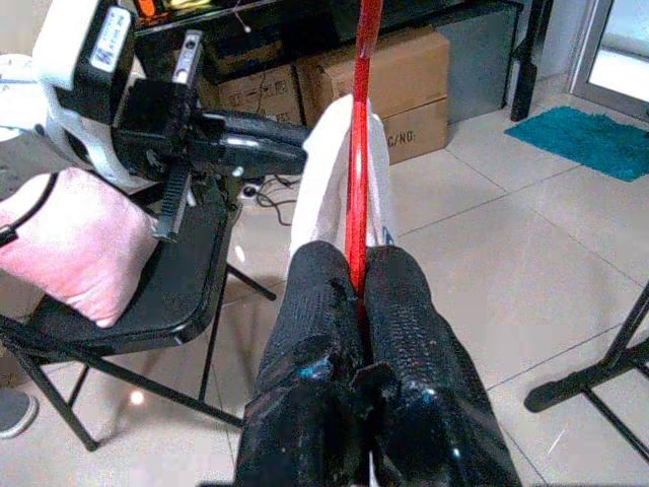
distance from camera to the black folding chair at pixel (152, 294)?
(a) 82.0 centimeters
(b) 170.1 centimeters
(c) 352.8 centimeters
(a) 82.0 centimeters

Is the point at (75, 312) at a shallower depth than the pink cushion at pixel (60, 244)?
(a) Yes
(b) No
(b) No

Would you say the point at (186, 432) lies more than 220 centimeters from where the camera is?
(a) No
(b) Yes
(a) No

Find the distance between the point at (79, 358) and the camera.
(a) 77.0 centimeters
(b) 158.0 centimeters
(a) 77.0 centimeters

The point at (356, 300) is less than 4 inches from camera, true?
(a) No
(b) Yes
(b) Yes

